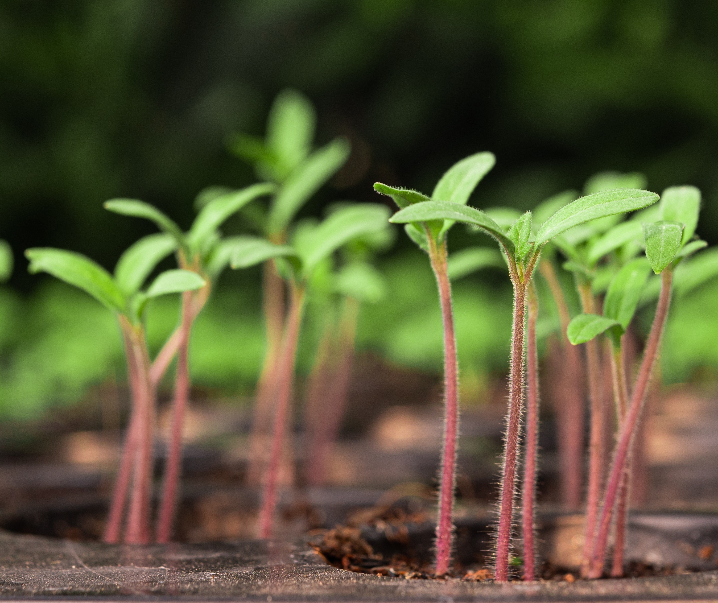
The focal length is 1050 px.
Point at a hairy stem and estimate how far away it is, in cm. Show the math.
Location: (449, 411)
Edge pixels: (443, 242), (446, 572)
Apparent span = √((446 - 443)² + (572 - 242)²) = 330 px
Actual span ≈ 5.3 cm
Distance = focal length × actual span / apparent span = 1050 × 5.3 / 330 = 16.9 cm
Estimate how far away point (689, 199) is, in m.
0.174
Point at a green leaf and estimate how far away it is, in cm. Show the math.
Location: (452, 214)
Edge pixels: (398, 211), (513, 241)
Apparent span = √((513 - 398)² + (241 - 211)²) = 119 px
Actual span ≈ 1.6 cm
Distance = focal length × actual span / apparent span = 1050 × 1.6 / 119 = 14.1 cm
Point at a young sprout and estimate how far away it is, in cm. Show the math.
Location: (437, 259)
Edge pixels: (443, 176), (446, 572)
Apparent span = √((446 - 443)² + (572 - 176)²) = 396 px
Actual span ≈ 6.3 cm
Distance = focal length × actual span / apparent span = 1050 × 6.3 / 396 = 16.7 cm
